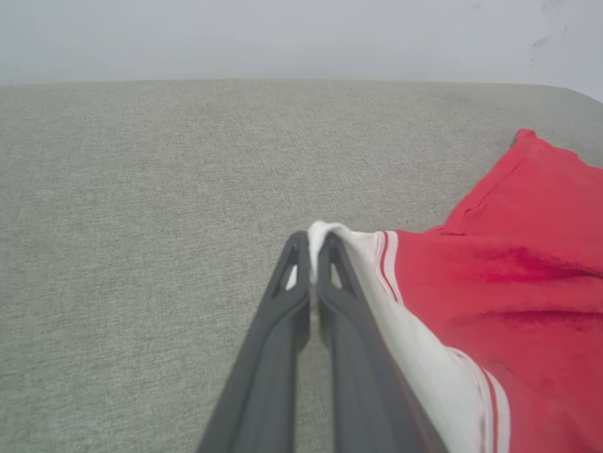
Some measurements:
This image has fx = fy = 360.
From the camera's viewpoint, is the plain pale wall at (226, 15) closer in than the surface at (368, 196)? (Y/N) N.
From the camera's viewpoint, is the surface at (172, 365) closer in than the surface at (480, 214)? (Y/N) Y.
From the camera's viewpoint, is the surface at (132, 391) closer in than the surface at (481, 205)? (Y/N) Y.
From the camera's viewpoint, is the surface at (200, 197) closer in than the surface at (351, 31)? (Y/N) Y.
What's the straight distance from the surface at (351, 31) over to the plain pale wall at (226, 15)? 206 mm.
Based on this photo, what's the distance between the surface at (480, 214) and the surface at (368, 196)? 90 mm.
